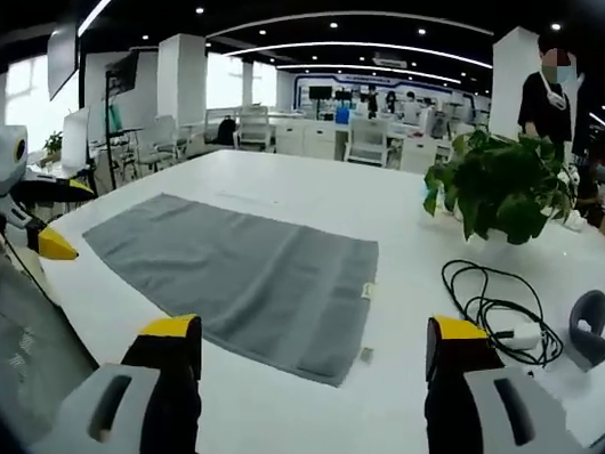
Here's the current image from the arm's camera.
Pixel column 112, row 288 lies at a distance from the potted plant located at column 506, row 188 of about 76.6 cm.
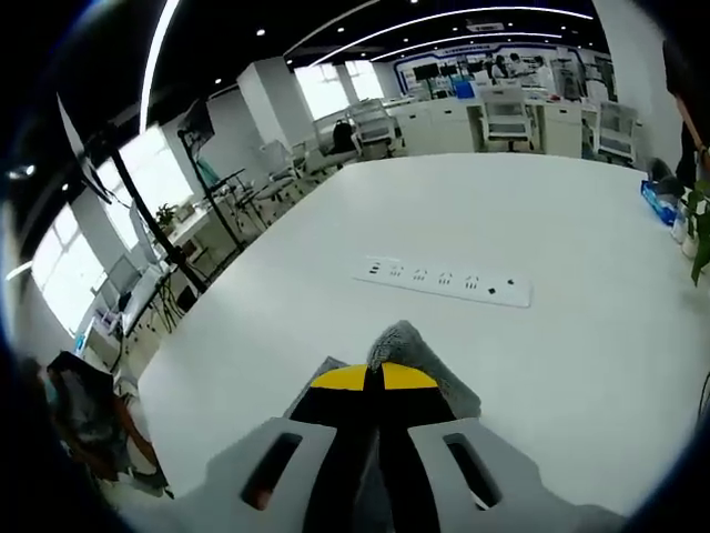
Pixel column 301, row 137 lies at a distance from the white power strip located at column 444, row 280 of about 426.4 cm.
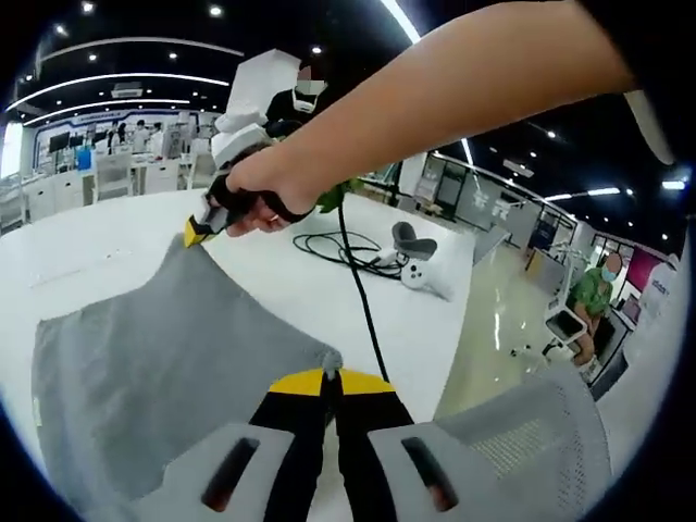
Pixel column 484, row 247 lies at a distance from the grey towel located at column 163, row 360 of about 127.0 cm.
